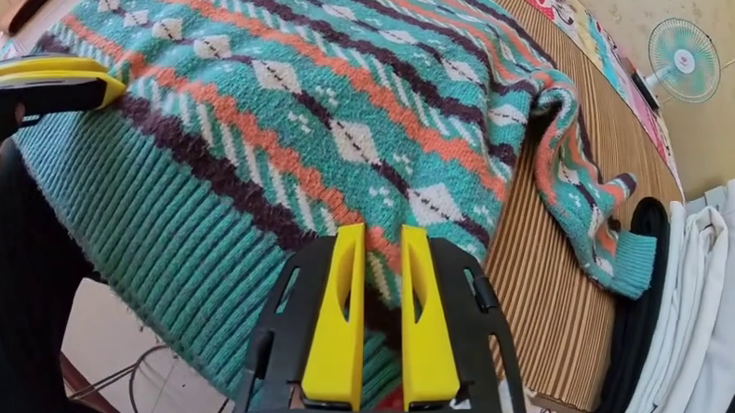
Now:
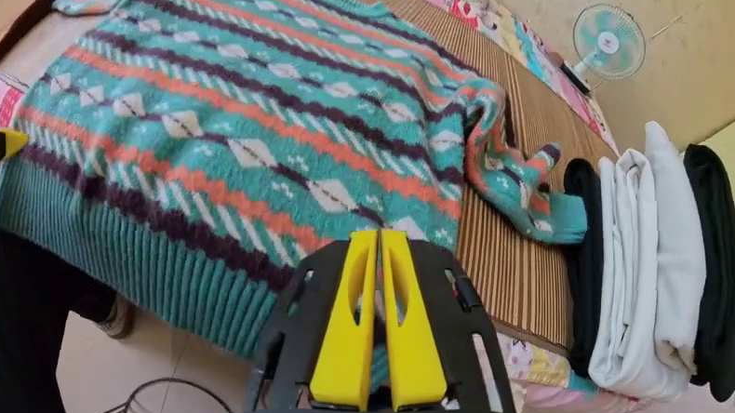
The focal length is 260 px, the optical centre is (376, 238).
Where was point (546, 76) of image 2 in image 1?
[620, 86]
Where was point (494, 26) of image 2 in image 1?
[570, 21]
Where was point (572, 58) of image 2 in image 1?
[645, 68]
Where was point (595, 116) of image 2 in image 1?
[662, 138]
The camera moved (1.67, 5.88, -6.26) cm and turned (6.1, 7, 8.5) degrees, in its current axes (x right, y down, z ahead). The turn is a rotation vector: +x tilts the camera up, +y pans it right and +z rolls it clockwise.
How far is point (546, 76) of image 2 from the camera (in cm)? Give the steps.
In image 1: (620, 86)
Lens distortion: too large to triangulate
Depth by eye ≈ 77.0 cm
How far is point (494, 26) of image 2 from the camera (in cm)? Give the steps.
In image 1: (570, 21)
Lens distortion: too large to triangulate
Depth by eye ≈ 76.6 cm
